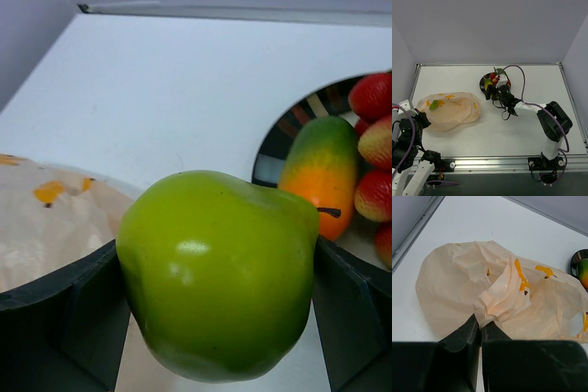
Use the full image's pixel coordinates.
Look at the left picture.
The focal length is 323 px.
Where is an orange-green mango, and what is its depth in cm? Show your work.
Location: (321, 168)
Edge pixels: (284, 163), (355, 184)
Apparent size = sqrt((355 - 284)^2 + (184 - 163)^2) = 74 px
True size ≈ 5.8 cm
Depth = focal length * true size / apparent size = 323 * 5.8 / 74 = 25.3 cm
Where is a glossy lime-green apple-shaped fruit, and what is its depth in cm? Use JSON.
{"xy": [221, 278], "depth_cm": 9.1}
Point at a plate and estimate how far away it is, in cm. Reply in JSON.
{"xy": [290, 132], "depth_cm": 31.1}
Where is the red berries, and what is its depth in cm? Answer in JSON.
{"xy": [388, 197], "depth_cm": 21.0}
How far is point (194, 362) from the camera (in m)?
0.097
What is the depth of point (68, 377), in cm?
8.0
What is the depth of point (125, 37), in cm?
51.3
